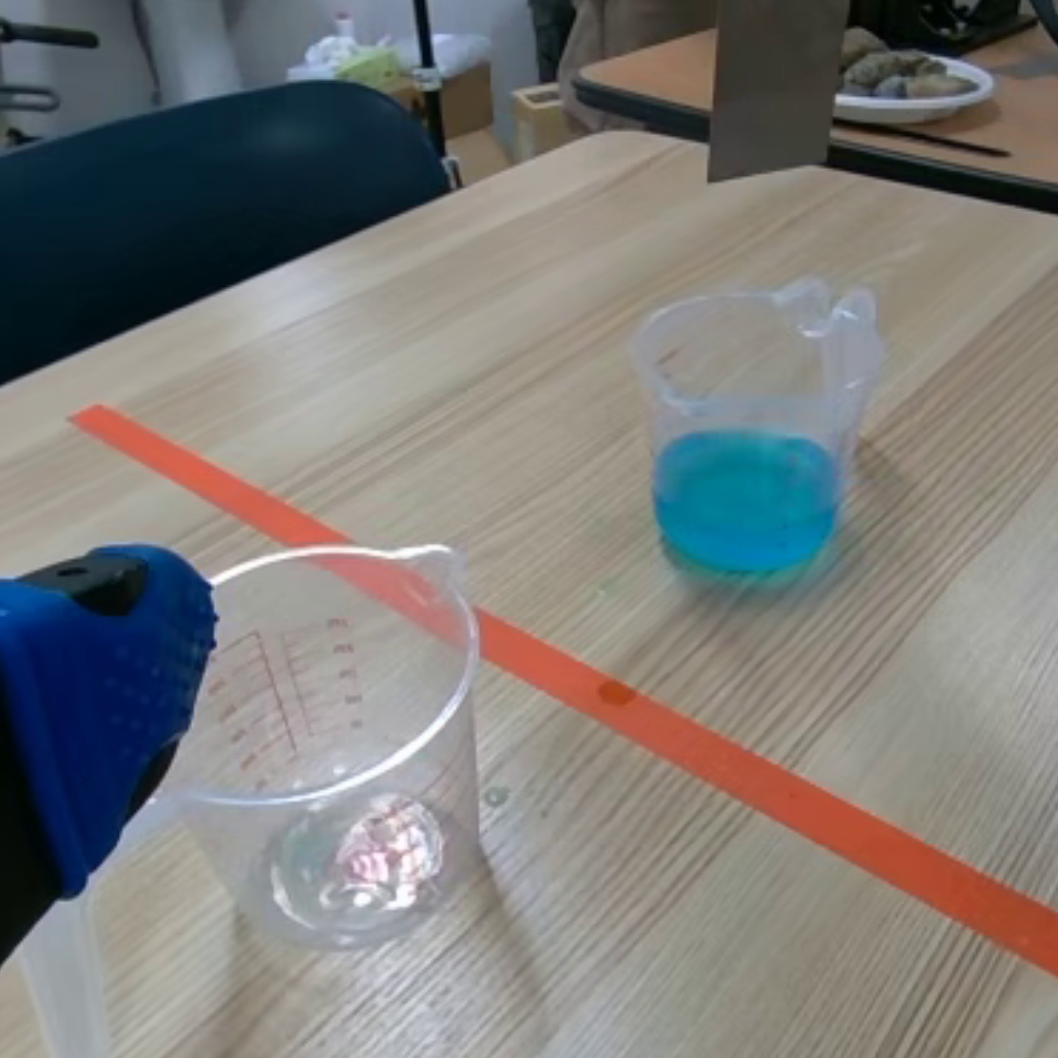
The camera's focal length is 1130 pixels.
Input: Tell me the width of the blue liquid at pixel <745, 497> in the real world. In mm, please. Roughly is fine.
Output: 70
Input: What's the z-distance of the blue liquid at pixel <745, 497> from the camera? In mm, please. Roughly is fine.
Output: 424
